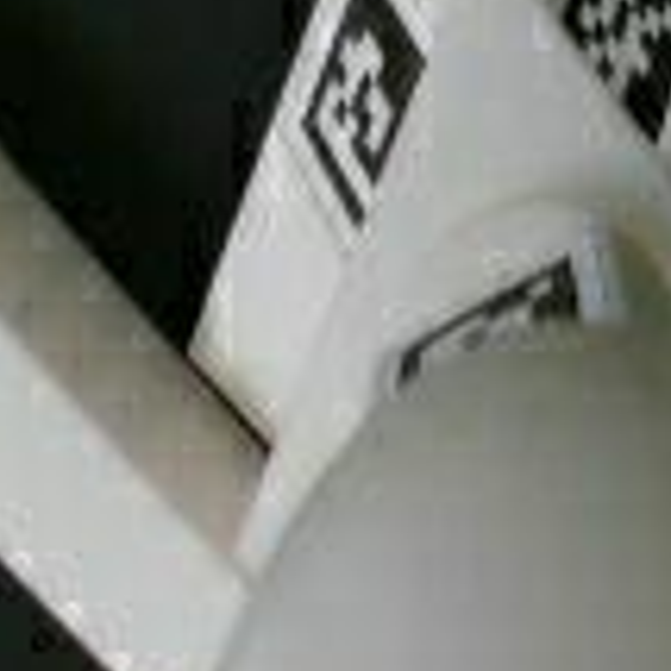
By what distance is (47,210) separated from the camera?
195 mm

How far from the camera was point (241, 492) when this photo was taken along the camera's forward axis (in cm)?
18.5

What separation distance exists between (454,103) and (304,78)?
0.195 feet

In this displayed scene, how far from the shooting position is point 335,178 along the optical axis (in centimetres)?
16.6

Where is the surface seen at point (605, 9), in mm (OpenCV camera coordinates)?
(43, -29, 153)

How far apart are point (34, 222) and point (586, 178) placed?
0.112 meters

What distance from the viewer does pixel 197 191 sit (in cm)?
19.1

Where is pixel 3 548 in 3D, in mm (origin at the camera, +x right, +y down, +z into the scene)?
(-54, 20, 176)

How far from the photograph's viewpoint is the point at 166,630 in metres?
0.175

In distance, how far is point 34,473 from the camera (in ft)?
0.567

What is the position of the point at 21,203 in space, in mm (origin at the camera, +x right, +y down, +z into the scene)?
(-56, -13, 191)

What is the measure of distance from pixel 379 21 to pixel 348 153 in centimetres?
1.3

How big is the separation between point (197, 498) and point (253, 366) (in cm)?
1.6

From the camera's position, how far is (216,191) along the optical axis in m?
0.191

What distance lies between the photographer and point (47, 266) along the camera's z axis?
0.611 feet

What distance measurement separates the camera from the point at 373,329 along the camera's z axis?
12.2cm

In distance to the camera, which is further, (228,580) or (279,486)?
(228,580)

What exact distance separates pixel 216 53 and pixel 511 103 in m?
0.084

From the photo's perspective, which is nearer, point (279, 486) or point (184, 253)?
point (279, 486)

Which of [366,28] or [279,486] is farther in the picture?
[366,28]

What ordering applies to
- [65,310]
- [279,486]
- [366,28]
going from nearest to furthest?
[279,486] → [366,28] → [65,310]

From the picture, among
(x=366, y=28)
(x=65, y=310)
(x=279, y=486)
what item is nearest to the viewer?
(x=279, y=486)
